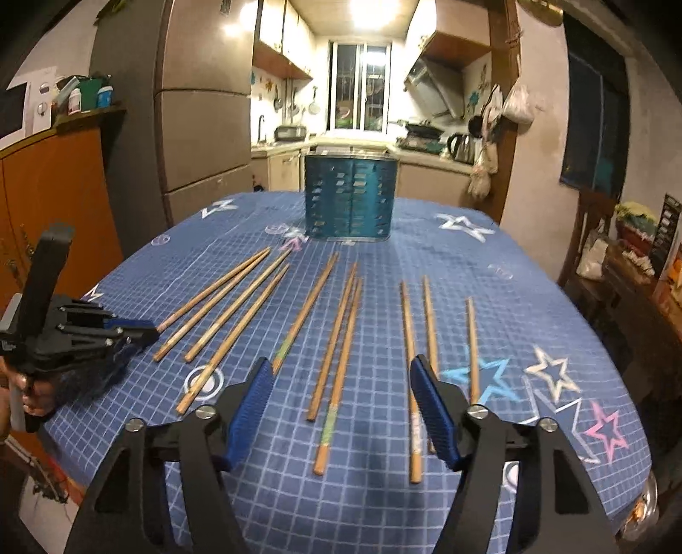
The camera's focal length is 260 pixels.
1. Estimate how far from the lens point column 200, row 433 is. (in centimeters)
6.1
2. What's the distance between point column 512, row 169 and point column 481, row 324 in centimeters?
125.9
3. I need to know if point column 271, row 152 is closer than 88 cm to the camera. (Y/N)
N.
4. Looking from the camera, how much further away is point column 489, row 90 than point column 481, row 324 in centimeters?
80.7
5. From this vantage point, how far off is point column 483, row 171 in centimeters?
115.9
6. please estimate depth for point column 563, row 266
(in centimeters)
127.2
